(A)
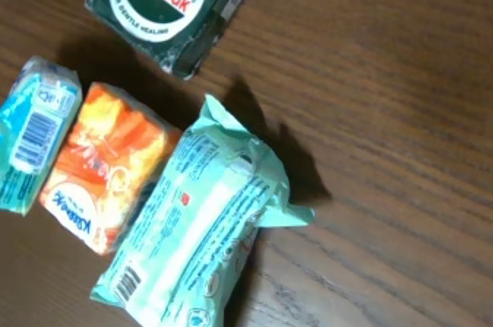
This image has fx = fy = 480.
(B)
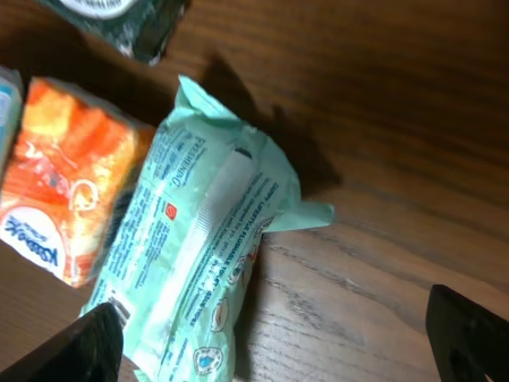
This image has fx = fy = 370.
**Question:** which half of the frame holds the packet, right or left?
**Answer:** Left.

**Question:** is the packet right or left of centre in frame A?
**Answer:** Left.

